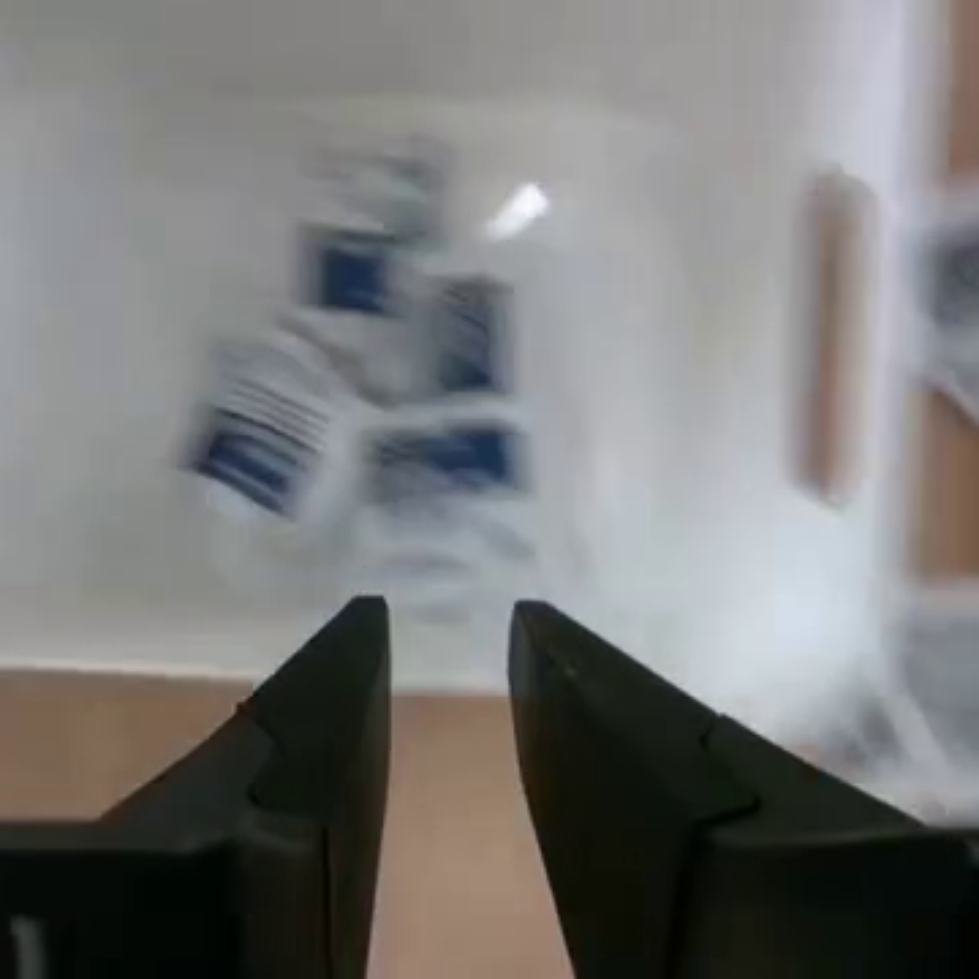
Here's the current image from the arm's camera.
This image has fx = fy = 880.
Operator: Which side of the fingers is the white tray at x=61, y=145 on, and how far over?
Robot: Approximately 8.7 cm left.
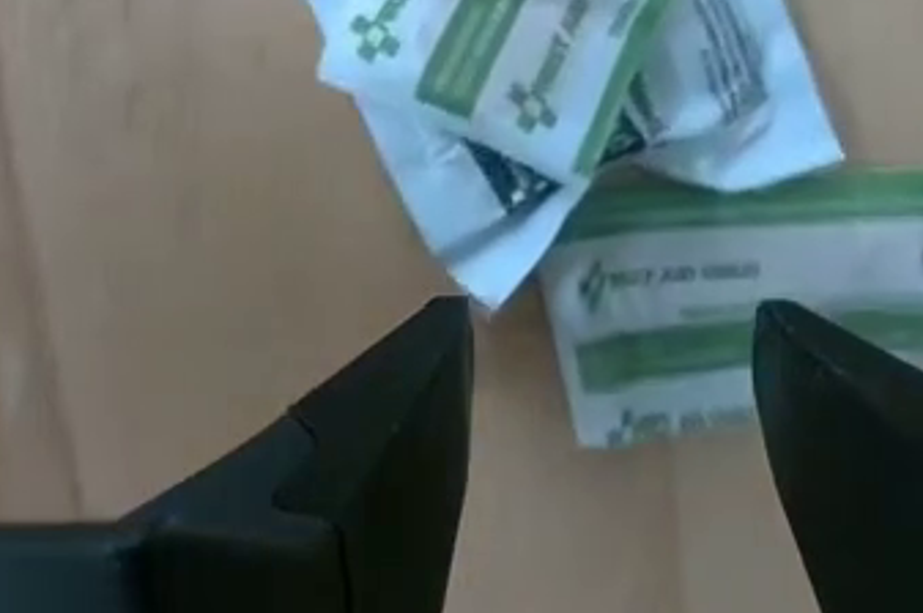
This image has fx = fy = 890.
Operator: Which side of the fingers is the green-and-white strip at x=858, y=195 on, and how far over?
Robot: Approximately 3.5 cm right.
